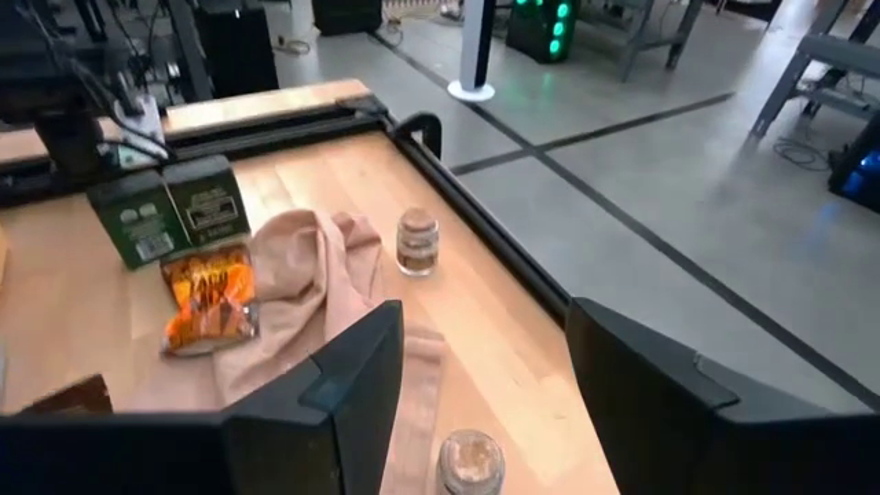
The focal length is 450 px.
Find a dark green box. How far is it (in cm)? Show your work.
Position in the image: (132, 205)
Opposite edges: (121, 179), (155, 259)
Size in the image = sqrt((155 - 121)^2 + (259 - 179)^2) = 87 px
Physical size ≈ 8.0 cm
Depth = focal length * physical size / size in the image = 450 * 8.0 / 87 = 41.4 cm
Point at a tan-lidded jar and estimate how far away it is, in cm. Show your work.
Position in the image: (417, 226)
Opposite edges: (417, 208), (417, 275)
Size in the image = 275 - 208 = 67 px
Physical size ≈ 6.7 cm
Depth = focal length * physical size / size in the image = 450 * 6.7 / 67 = 45.0 cm
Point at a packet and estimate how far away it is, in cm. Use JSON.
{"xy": [209, 275], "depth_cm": 41.0}
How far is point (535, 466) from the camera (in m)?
0.32
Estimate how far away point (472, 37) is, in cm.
271.1
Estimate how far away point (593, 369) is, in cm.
9.0
